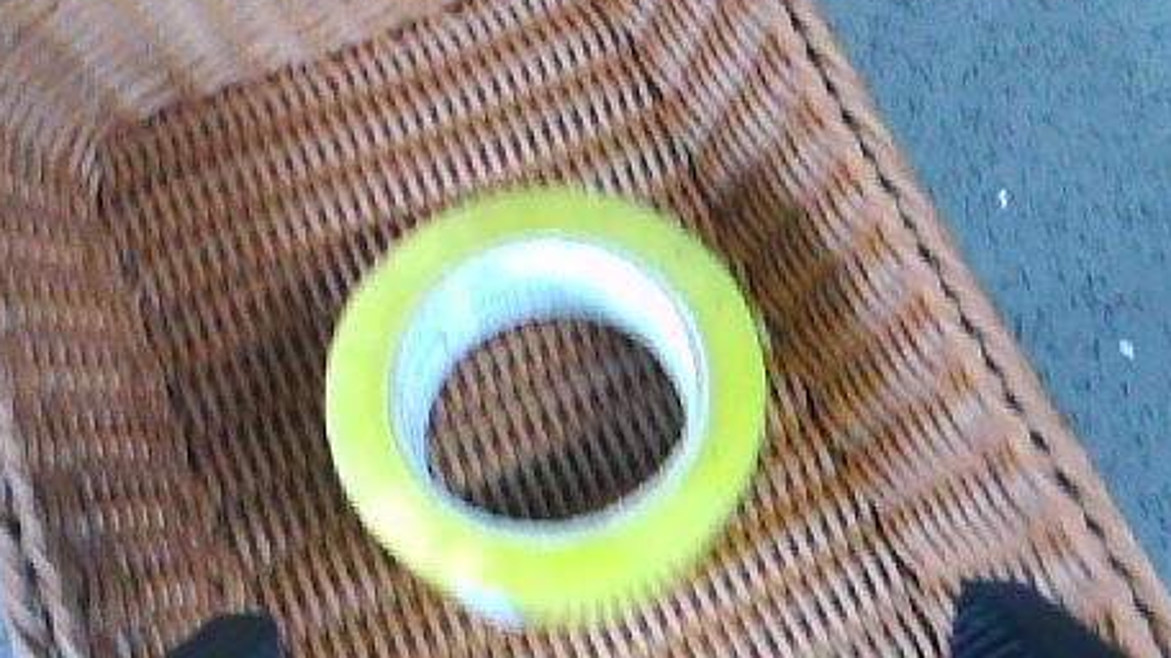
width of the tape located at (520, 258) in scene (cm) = 11.0
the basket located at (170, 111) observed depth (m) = 0.391
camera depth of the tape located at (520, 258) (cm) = 33.2
